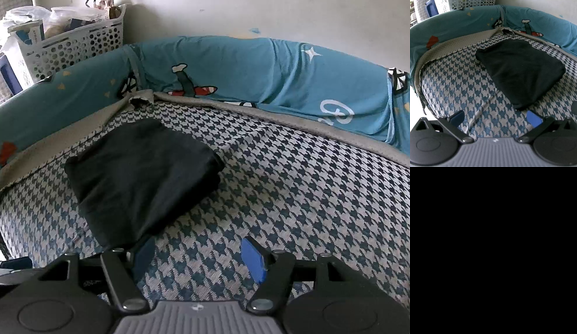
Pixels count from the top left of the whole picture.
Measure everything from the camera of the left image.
**The cushion at (x=312, y=190) — depth (metres)?**
0.294 m.

**Quick check: how far is the cushion at (x=312, y=190) from the white perforated basket at (x=73, y=50) (metres)?**
0.689 m.

**From where the camera stands, is the white perforated basket at (x=73, y=50) or point (x=285, y=145) closer?**
Point (x=285, y=145).

